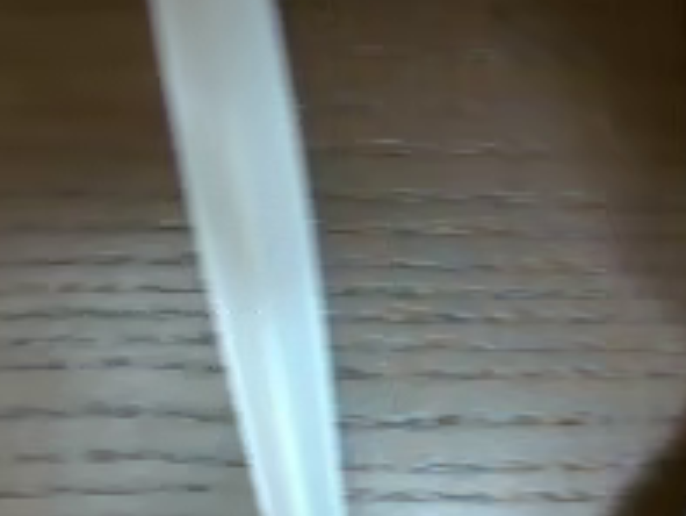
Input: Distance of point (22, 489) from the lens?
(1) 126 millimeters
(2) 87 millimeters
Output: 1
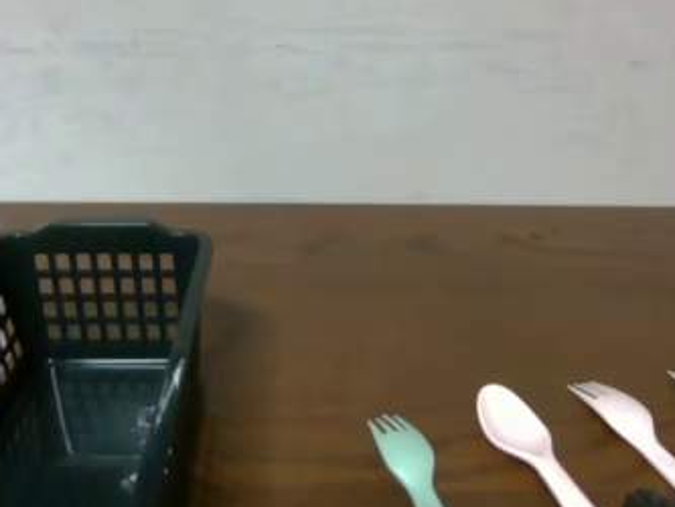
Input: Distance of point (550, 266) from the lens?
(1) 522 millimeters
(2) 925 millimeters
(3) 2910 millimeters
(4) 1641 millimeters
Output: 1
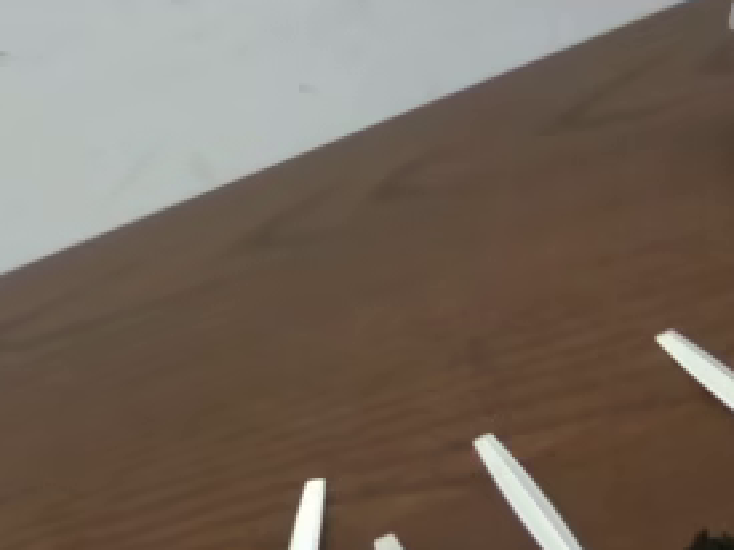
Input: Distance of point (732, 324) from the lens?
(1) 199 millimeters
(2) 348 millimeters
Output: 2
